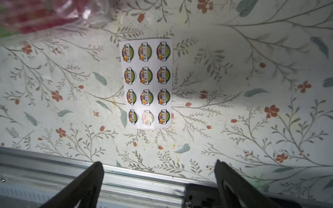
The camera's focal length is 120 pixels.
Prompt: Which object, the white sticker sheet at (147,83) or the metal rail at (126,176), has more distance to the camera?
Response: metal rail

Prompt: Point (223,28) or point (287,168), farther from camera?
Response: point (287,168)

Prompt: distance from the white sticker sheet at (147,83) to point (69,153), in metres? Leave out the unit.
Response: 0.199

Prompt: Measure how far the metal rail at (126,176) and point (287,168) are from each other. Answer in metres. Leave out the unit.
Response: 0.272

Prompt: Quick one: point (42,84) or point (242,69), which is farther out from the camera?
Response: point (42,84)

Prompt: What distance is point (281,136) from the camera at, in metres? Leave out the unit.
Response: 0.172

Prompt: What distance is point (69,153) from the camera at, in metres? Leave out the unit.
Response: 0.221

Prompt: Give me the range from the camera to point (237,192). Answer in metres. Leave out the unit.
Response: 0.070

